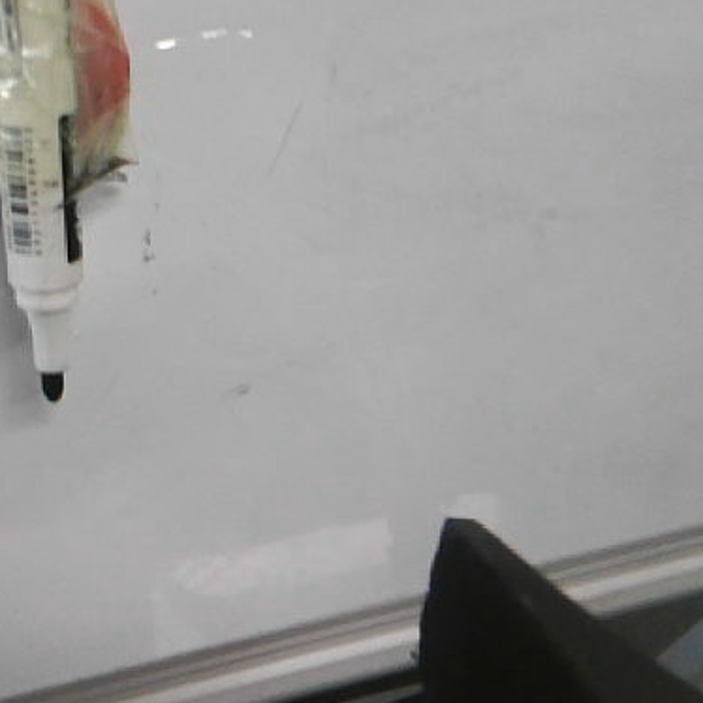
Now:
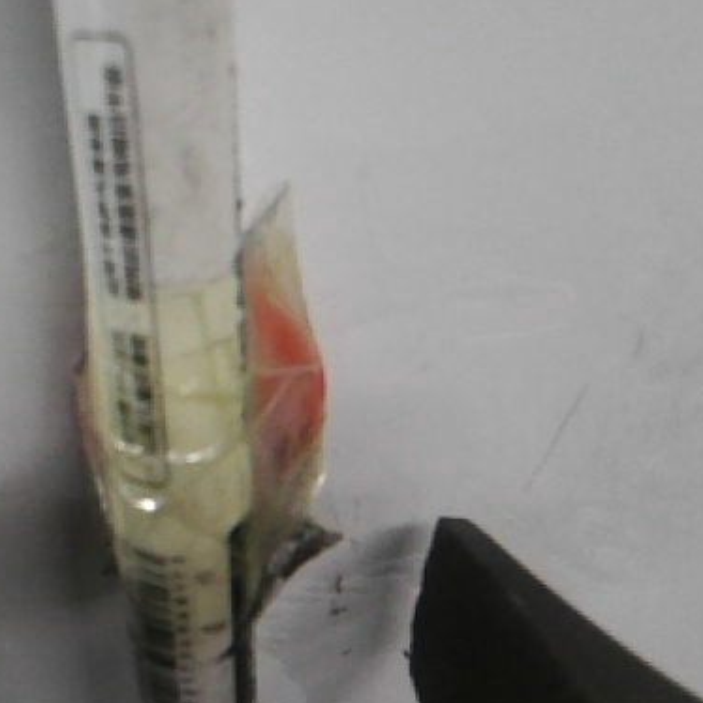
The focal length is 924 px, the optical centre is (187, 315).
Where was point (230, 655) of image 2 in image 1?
[61, 208]
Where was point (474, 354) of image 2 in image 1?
[228, 71]
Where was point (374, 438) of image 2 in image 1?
[167, 127]
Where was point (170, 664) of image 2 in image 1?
[24, 211]
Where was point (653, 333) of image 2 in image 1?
[341, 67]
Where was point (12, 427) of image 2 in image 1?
out of view
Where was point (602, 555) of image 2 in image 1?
[322, 230]
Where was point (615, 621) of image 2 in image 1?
[336, 284]
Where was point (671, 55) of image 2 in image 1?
out of view
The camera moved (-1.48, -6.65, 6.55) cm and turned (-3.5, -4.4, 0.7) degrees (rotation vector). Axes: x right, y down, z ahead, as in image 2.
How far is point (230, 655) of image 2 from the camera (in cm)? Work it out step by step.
Match in image 1: (61, 208)
Lens distortion: small
Corrected for the turn = (61, 208) rotated by (3.5, 4.4, -0.7) degrees = (130, 152)
Parallax in y = 152 - 655 = -503 px
Pixels from centre = 152 - 315 = -163 px
Depth = (focal length * move down - pixels from centre * move ahead) / parallax = (924 * (-6.65) - (-163) * 6.55) / (-503) = (-6144.6 - (-1067.65)) / (-503) = -5076.95 / (-503) = 10.1 cm
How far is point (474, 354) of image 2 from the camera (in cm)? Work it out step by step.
Match in image 1: (228, 71)
Lens distortion: small
Corrected for the turn = (228, 71) rotated by (3.5, 4.4, -0.7) degrees = (298, 7)
Parallax in y = 7 - 354 = -347 px
Pixels from centre = 7 - 315 = -308 px
Depth = (focal length * move down - pixels from centre * move ahead) / parallax = (924 * (-6.65) - (-308) * 6.55) / (-347) = (-6144.6 - (-2017.4)) / (-347) = -4127.2 / (-347) = 11.9 cm
